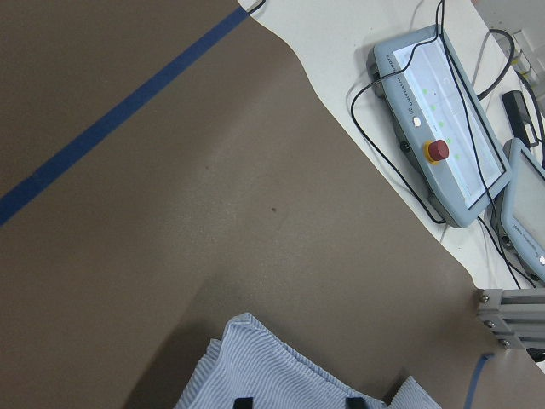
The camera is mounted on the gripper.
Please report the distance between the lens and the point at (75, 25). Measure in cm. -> approx. 24.1 cm
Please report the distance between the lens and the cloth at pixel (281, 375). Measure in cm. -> approx. 25.6 cm
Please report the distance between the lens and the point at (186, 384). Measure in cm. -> approx. 23.3 cm
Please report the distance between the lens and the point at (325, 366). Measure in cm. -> approx. 29.3 cm
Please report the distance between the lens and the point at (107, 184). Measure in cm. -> approx. 23.2 cm
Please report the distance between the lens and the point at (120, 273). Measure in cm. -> approx. 22.6 cm
